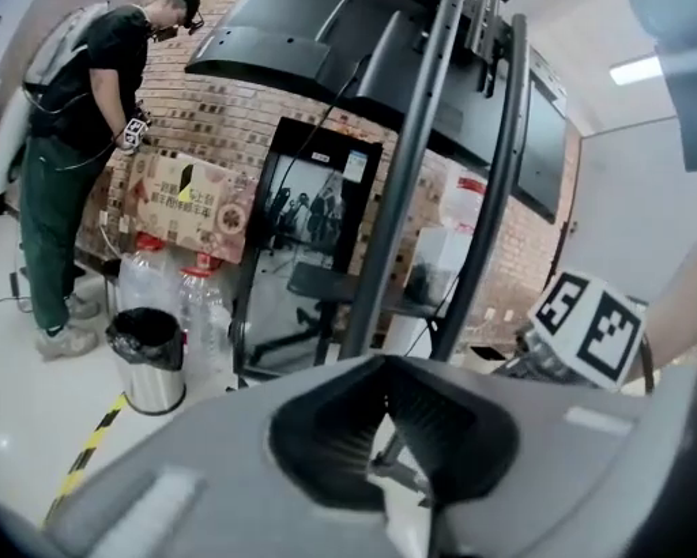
the surface at column 259, row 279 observed depth: 73.0 centimeters
dist the surface at column 460, row 215 to the surface at column 319, row 219: 65.1 centimeters
deeper object, the surface at column 447, row 115 vs the surface at column 560, row 217: the surface at column 560, row 217
distance from the surface at column 488, row 315 to the surface at column 560, row 217: 125.7 centimeters
the surface at column 488, row 315 camera distance: 146.5 centimeters
